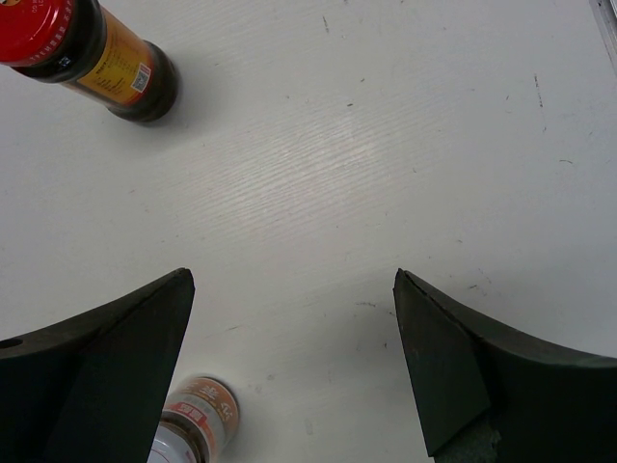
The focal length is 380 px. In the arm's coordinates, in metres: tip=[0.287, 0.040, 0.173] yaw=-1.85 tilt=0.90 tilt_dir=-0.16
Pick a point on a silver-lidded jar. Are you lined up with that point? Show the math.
Silver-lidded jar: at (188, 428)
Spot straight below the gripper: (332, 259)
Offset right in the picture ≈ -0.090 m
Offset up in the picture ≈ -0.113 m
Picture right, in the arm's axes = (cos(yaw), sin(yaw)) = (cos(-1.85), sin(-1.85)) = (-0.276, -0.961)
Picture up, in the arm's axes = (-sin(yaw), cos(yaw)) = (0.961, -0.276)
Move = offset right × picture right + offset up × picture up = -0.090 × (-0.276, -0.961) + (-0.113) × (0.961, -0.276) = (-0.084, 0.118) m
Target = tip + move = (0.287, 0.040) + (-0.084, 0.118) = (0.203, 0.158) m
Length of the move = √((-0.084)² + 0.118²) = 0.145 m
Lined up (within 0.02 m)? 0.145 ≥ 0.02, so no
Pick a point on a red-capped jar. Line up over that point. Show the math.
Red-capped jar: at (88, 53)
Spot straight below the gripper: (332, 259)
Offset right in the picture ≈ -0.135 m
Offset up in the picture ≈ 0.125 m
Picture right, in the arm's axes = (cos(yaw), sin(yaw)) = (cos(-1.85), sin(-1.85)) = (-0.276, -0.961)
Picture up, in the arm's axes = (-sin(yaw), cos(yaw)) = (0.961, -0.276)
Move = offset right × picture right + offset up × picture up = -0.135 × (-0.276, -0.961) + 0.125 × (0.961, -0.276) = (0.157, 0.095) m
Target = tip + move = (0.287, 0.040) + (0.157, 0.095) = (0.444, 0.135) m
Length of the move = √(0.157² + 0.095²) = 0.184 m
Lined up before moving (within 0.02 m)? 0.184 ≥ 0.02, so no
